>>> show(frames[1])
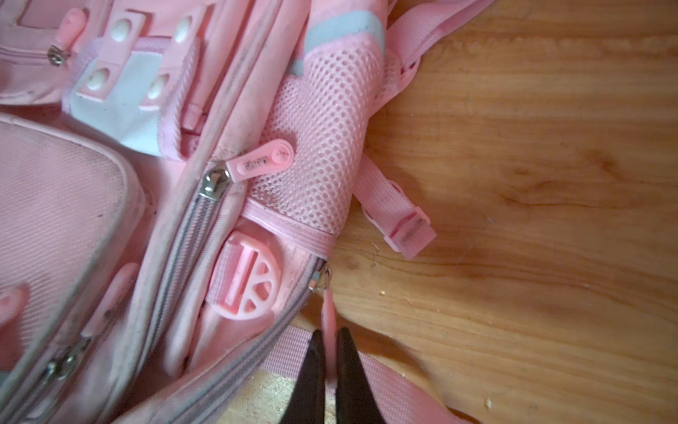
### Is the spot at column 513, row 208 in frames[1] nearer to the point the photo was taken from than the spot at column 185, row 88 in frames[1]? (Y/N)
N

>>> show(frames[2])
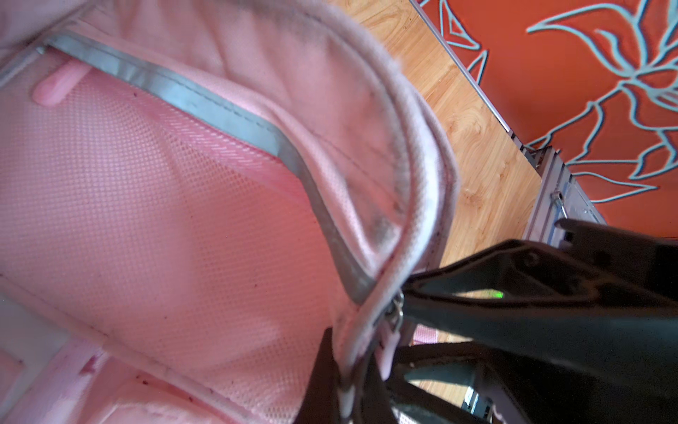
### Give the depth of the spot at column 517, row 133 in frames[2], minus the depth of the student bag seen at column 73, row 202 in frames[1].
393 mm

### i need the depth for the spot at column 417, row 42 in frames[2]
362 mm

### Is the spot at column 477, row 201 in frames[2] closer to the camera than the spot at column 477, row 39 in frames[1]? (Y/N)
N

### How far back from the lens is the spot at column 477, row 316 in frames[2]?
75 mm

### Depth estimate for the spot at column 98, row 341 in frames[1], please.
95 mm

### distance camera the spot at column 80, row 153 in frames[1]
112 mm

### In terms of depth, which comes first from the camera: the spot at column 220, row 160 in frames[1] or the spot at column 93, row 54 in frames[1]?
the spot at column 220, row 160 in frames[1]

